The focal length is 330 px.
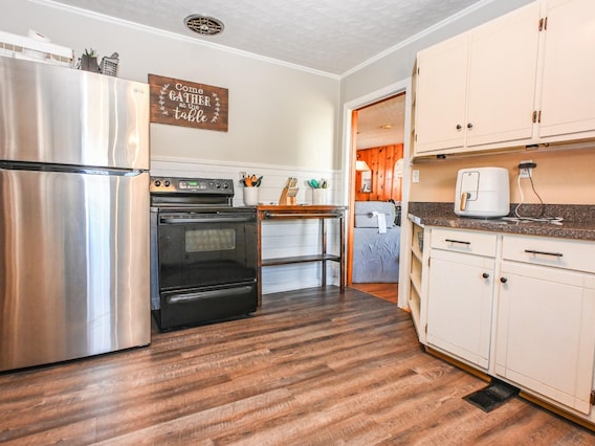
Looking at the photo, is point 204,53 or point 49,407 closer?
point 49,407

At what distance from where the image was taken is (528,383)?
1.59m

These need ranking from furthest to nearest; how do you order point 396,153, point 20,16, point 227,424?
1. point 396,153
2. point 20,16
3. point 227,424

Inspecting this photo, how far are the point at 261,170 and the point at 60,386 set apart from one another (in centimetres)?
234

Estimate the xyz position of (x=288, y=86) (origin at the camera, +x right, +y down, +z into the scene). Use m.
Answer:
(-0.09, -1.46, 3.49)

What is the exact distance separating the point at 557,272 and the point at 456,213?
834 millimetres

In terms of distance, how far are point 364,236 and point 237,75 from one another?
2.21 m

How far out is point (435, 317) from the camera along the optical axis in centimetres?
203

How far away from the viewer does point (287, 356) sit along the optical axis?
206cm

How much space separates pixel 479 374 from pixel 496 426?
0.42 meters

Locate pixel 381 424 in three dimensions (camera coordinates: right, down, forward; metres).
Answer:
(0.37, 0.89, 1.45)

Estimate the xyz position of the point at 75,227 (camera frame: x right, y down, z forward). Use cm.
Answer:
(-127, 3, 187)

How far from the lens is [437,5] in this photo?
94.8 inches

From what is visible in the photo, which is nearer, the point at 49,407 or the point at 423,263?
the point at 49,407

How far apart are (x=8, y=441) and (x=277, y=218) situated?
2.17m

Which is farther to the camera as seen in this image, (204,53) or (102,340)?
(204,53)

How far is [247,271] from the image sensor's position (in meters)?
2.68

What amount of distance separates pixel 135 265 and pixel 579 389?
2.36 metres

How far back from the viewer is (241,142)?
3.25m

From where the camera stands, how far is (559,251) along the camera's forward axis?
4.79 ft

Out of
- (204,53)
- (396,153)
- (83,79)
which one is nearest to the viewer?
(83,79)

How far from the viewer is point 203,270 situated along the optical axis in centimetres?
247

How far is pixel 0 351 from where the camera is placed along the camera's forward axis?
176 centimetres
